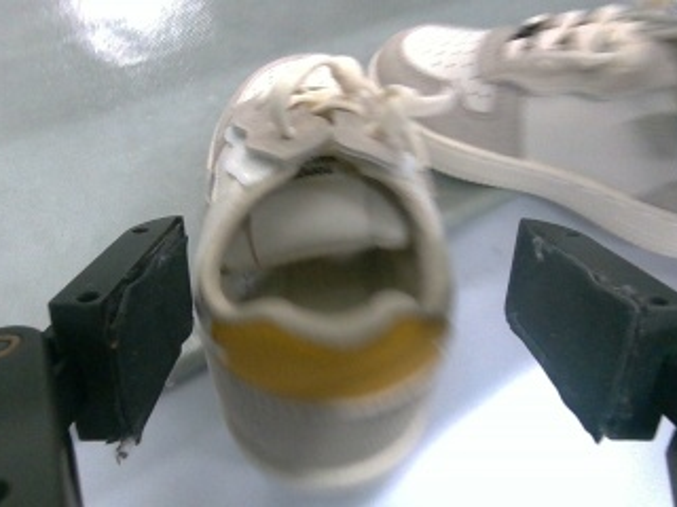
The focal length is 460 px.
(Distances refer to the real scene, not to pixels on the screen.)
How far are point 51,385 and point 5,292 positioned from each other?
0.419ft

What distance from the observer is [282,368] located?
9.5 centimetres

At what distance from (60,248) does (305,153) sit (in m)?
0.111

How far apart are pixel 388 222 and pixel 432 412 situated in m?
0.085

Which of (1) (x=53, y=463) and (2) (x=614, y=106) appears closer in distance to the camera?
(1) (x=53, y=463)

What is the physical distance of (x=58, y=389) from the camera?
6.6cm

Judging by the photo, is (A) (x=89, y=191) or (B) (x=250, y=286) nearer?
(B) (x=250, y=286)

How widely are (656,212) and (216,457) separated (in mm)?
181

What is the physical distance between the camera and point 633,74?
0.152m

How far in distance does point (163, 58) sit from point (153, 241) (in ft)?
0.540

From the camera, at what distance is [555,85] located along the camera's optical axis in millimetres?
164

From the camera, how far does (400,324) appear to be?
0.099 meters

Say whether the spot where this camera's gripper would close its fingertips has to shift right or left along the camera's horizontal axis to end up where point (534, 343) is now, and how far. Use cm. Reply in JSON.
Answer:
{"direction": "right", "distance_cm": 4.1}

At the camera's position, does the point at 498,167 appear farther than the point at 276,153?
Yes

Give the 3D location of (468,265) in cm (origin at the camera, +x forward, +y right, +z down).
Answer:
(19.5, 5.5, 0.5)

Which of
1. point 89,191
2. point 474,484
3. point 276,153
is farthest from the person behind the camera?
point 89,191

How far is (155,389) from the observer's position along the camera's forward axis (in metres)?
0.086

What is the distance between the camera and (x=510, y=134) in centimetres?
18.1

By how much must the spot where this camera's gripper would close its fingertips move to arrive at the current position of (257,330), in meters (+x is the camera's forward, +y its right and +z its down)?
(-0.012, -0.018, 0.021)

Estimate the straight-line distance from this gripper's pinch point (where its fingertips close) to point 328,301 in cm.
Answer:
2.1

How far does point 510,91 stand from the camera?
0.568 ft

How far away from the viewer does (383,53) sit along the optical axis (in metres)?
0.200

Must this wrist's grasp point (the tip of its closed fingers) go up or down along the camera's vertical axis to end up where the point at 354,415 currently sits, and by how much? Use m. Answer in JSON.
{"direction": "down", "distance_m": 0.040}

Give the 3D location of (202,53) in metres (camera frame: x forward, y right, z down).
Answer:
(0.222, -0.067, -0.098)

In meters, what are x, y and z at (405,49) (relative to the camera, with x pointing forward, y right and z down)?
(0.193, 0.028, -0.085)

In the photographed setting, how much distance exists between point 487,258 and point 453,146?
0.049 metres

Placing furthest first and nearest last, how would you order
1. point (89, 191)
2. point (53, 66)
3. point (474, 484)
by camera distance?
point (53, 66) → point (89, 191) → point (474, 484)
